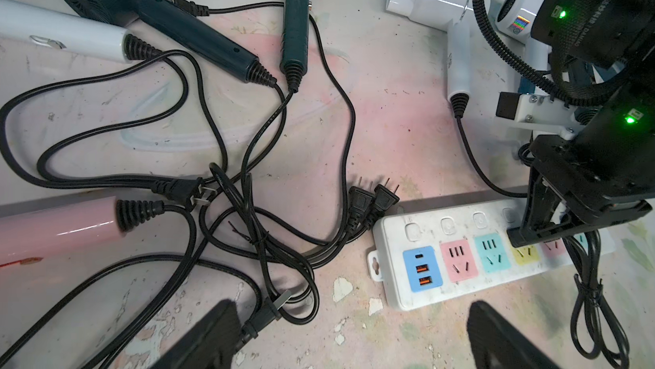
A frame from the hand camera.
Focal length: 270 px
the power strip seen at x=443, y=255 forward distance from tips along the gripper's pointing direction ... 125 mm.
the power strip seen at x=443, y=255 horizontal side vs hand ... Right.
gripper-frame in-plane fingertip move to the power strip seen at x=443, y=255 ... Right by 86 mm / down by 112 mm.
